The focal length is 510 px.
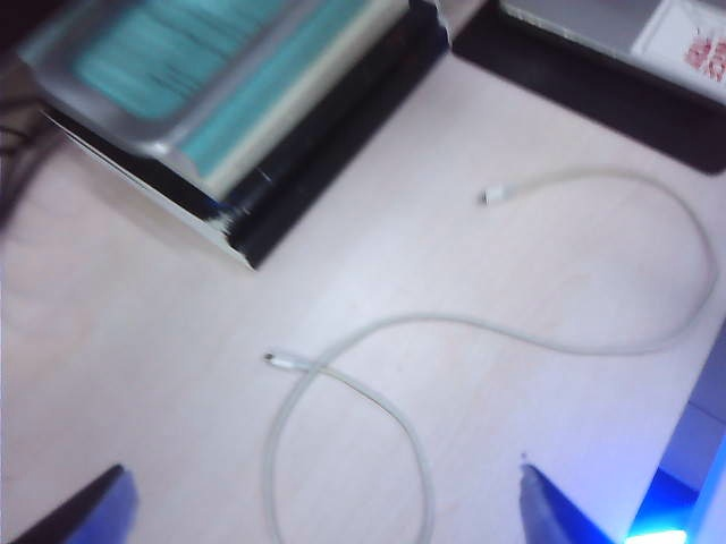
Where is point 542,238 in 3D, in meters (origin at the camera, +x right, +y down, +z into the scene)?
(0.139, -0.029, 0.420)

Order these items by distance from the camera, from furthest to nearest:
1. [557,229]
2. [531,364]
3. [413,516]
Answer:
[557,229] → [531,364] → [413,516]

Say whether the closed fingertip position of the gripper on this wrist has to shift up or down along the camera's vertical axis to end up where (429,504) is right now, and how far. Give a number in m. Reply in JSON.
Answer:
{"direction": "down", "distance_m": 0.117}

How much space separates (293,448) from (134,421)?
0.393 ft

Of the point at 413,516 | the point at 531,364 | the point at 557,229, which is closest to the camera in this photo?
the point at 413,516

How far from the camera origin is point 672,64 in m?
0.450

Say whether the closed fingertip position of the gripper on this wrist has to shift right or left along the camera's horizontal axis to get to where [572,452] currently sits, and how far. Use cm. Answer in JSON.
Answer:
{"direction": "right", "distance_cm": 14.5}

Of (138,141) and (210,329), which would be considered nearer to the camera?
(138,141)

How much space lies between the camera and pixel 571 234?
0.420 meters

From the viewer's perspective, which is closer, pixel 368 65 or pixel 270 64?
pixel 270 64

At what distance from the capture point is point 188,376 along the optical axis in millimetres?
389

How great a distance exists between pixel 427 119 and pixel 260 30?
0.165m

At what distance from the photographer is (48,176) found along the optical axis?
47.1cm

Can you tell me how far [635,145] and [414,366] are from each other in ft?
0.909

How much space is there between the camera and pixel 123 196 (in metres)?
0.457

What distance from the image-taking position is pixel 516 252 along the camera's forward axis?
41.7 centimetres

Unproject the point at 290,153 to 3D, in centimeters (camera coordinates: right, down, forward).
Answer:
(-6.5, -9.6, 41.1)

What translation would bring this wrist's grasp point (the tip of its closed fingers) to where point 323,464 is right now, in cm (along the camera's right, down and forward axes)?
(-2.5, 9.5, 26.4)

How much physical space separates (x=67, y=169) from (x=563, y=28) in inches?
18.61

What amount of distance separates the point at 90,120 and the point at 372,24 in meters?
0.236

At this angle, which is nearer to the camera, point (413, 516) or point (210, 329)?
point (413, 516)

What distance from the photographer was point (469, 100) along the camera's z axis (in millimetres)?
482

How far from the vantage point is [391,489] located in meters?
0.350

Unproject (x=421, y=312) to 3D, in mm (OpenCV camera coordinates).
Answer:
(38, 30, 400)

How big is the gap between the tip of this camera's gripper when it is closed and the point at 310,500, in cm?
28.2

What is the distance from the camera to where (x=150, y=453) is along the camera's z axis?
1.207ft

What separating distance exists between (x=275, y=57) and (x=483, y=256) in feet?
0.729
